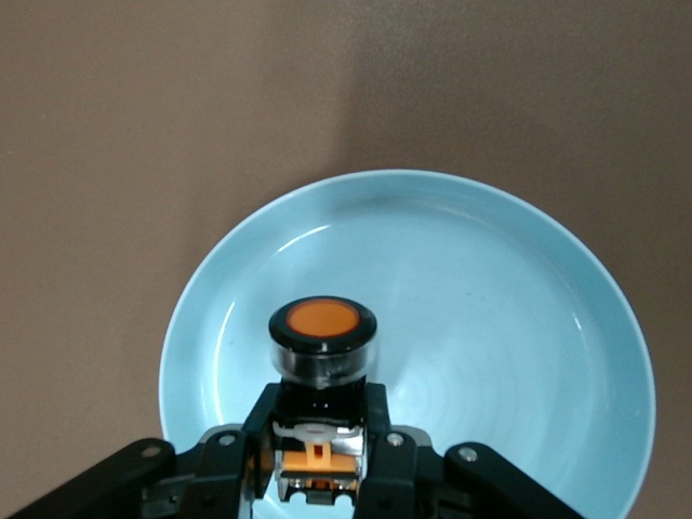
- measured depth of the light blue plate near x=508, y=293: 6 inches.
- point x=390, y=273 vs the orange switch near x=322, y=341 nearer camera: The orange switch near x=322, y=341.
- depth to point x=52, y=362: 8 inches.
